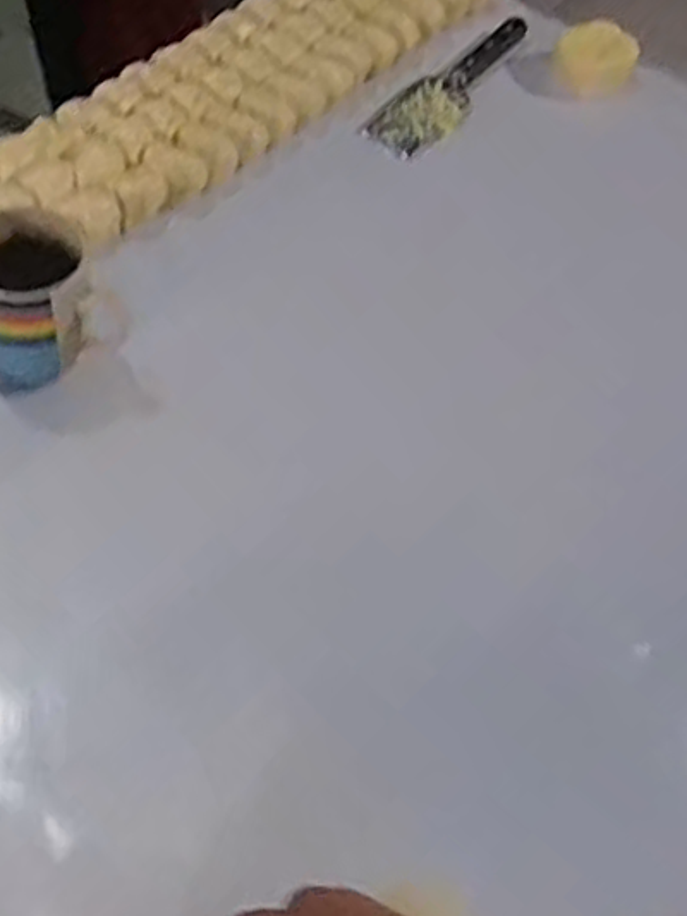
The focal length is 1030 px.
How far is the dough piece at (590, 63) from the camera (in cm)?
97.4
